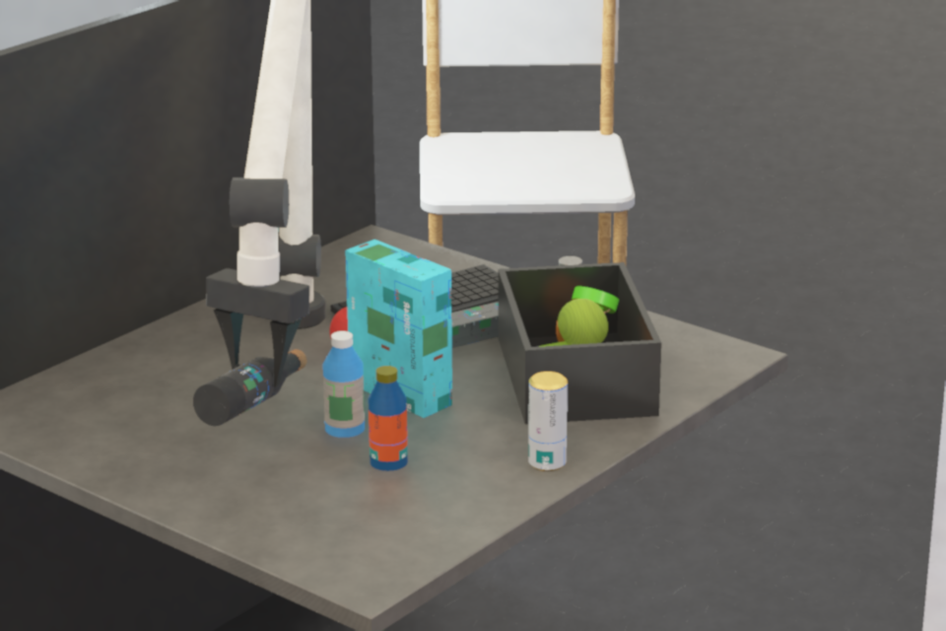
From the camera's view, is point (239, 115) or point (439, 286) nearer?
point (439, 286)

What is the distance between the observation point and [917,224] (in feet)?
18.469

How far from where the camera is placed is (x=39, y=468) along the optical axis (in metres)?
3.149

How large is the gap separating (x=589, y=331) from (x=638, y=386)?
0.124 m

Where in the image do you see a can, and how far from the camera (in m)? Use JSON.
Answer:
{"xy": [547, 421], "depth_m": 3.096}

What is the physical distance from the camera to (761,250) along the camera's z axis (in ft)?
17.969

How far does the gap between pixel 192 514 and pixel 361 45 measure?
1.100 m

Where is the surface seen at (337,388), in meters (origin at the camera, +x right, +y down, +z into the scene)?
(-0.195, 0.105, 3.199)

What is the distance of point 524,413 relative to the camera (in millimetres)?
3261

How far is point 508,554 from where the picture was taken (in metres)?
4.155

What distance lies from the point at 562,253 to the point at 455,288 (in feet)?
5.933

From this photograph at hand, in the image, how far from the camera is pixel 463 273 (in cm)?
373.1

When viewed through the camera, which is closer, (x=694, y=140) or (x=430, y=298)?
(x=430, y=298)

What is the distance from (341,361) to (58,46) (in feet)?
2.084

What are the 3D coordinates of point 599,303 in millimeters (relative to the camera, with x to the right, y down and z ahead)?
(193, -19, 3391)

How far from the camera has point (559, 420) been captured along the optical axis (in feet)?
10.174

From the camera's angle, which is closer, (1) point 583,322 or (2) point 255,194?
(2) point 255,194

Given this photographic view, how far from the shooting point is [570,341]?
334.5 cm
